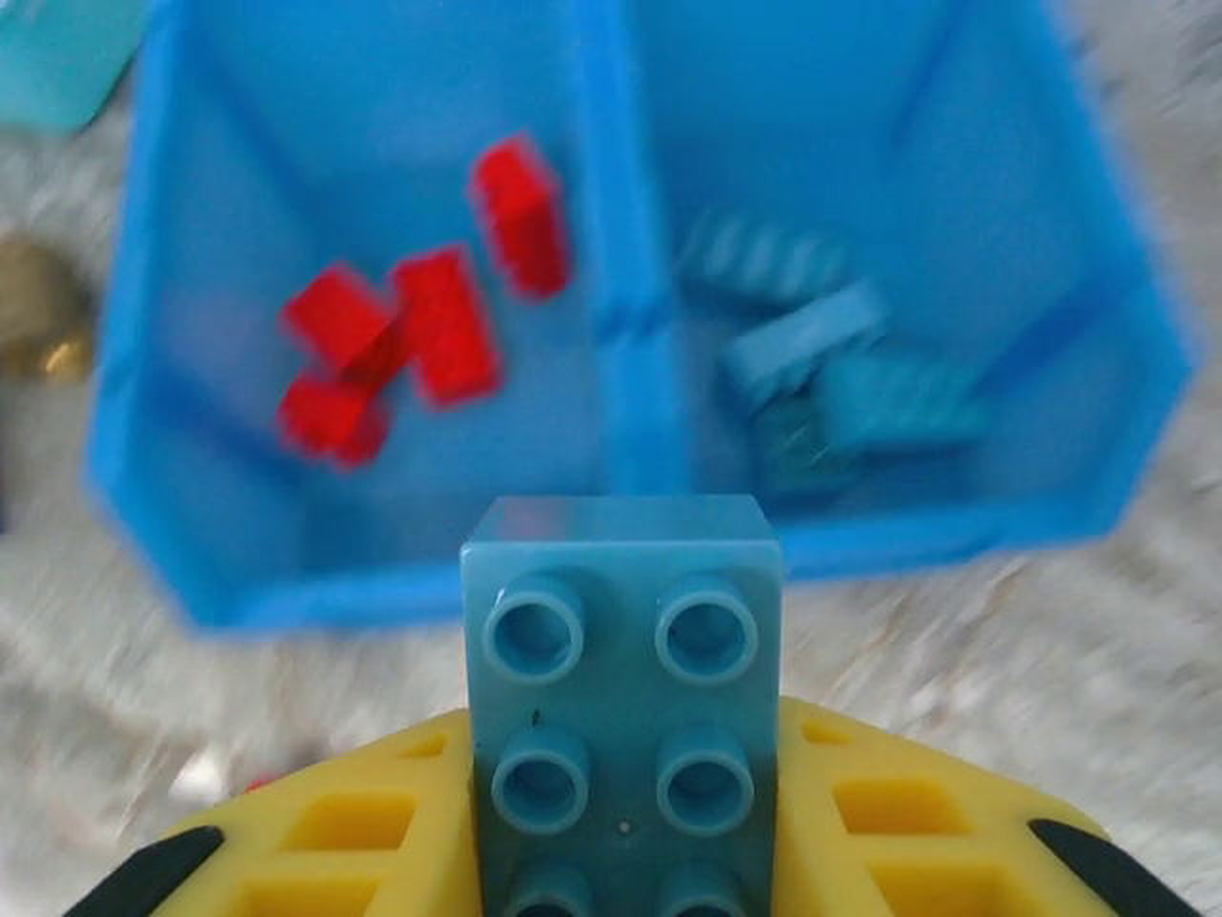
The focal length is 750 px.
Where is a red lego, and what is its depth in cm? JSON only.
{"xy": [516, 191], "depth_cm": 28.1}
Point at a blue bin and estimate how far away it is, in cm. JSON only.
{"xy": [312, 132], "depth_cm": 33.5}
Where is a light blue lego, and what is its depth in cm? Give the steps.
Pixel: (625, 616)
Edge pixels: (472, 706), (776, 706)
Apparent size = 776 - 472 = 304 px
Real size ≈ 3.0 cm
Depth = focal length * real size / apparent size = 750 * 3.0 / 304 = 7.4 cm
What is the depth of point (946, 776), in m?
0.070
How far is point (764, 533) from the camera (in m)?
0.073
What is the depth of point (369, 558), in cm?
30.0
